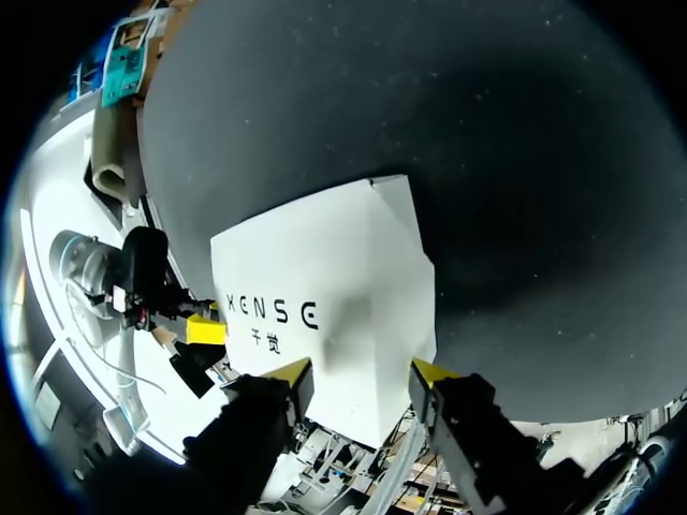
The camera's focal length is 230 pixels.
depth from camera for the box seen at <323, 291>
11.5 centimeters.
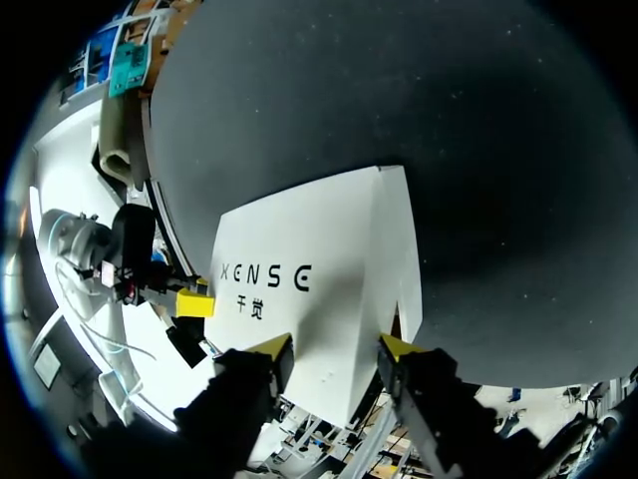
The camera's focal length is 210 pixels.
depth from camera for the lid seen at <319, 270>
13.1 centimeters.
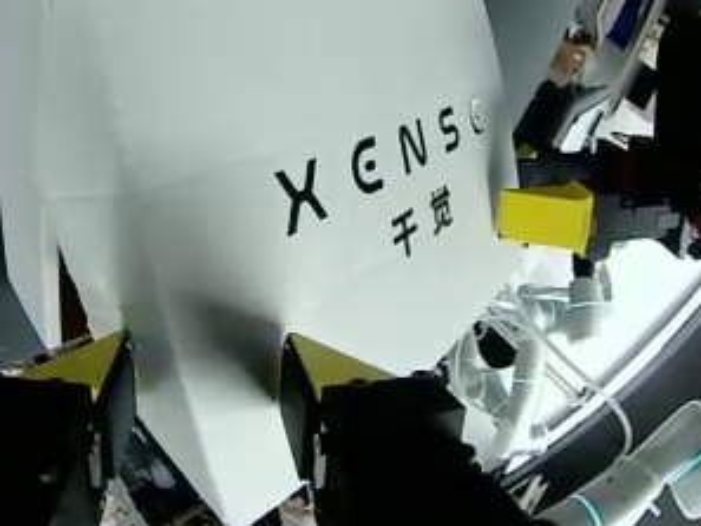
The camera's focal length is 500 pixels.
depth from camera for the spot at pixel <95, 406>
8.0 centimeters.
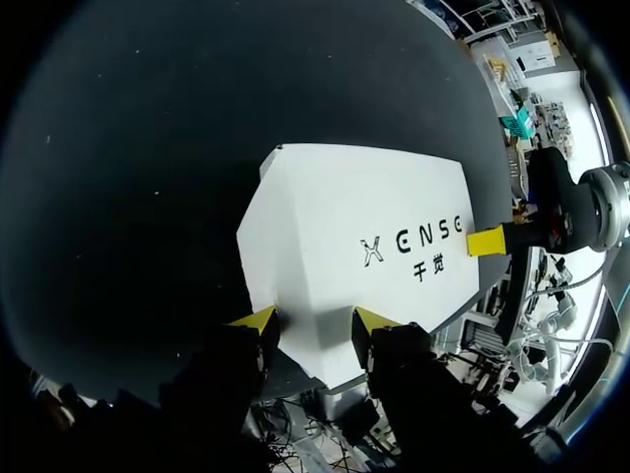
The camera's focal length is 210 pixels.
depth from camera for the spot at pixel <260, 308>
13.1 centimeters.
